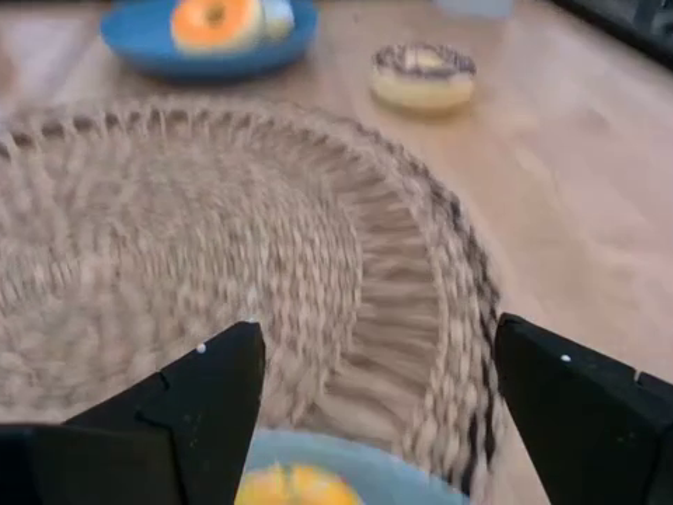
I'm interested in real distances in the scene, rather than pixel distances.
Distance, the spot at pixel (425, 257) to the spot at pixel (541, 438)?

around 14.2 cm

Tell me: the spot at pixel (541, 438) or the spot at pixel (149, 21), which is nearer the camera?

the spot at pixel (541, 438)

How much distance lies between the spot at pixel (396, 198) and the spot at pixel (633, 111), point to point?

around 23.8 cm

Camera-to-spot at pixel (189, 481) range?

around 6.4 cm

What depth would a depth sensor at the camera report for the spot at pixel (633, 111)?

around 35.7 cm

